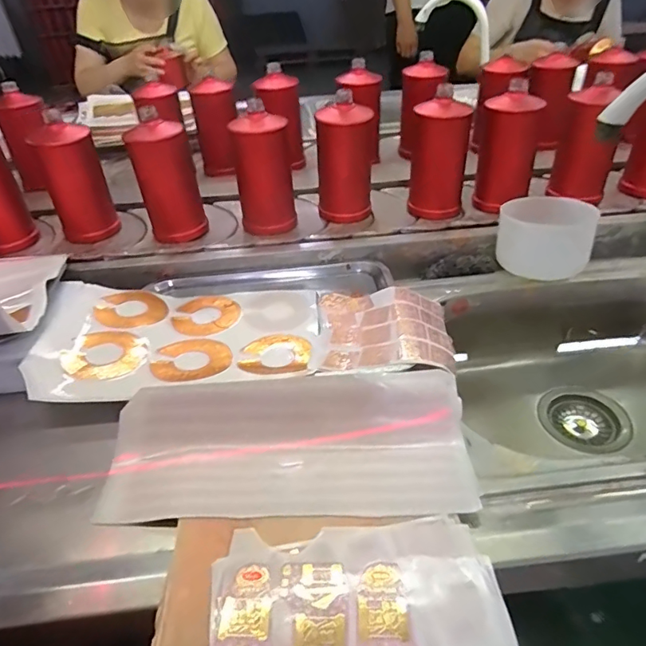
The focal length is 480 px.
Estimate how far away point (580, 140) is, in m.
0.743
